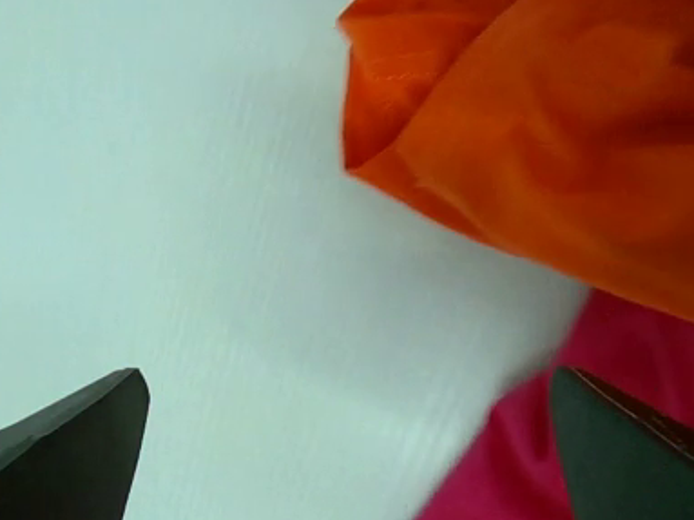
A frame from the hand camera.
**What is the depth value of the spot at pixel 33,17 (centimetres)? Answer in a sentence.**
The spot at pixel 33,17 sits 30.2 cm from the camera.

**The spot at pixel 29,176 nearer to the lens than the spot at pixel 415,281?**
no

**what is distance between the spot at pixel 33,17 and the spot at pixel 602,49
I need it in centimetres. Answer in a sentence.**
The distance of the spot at pixel 33,17 from the spot at pixel 602,49 is about 23.8 cm.

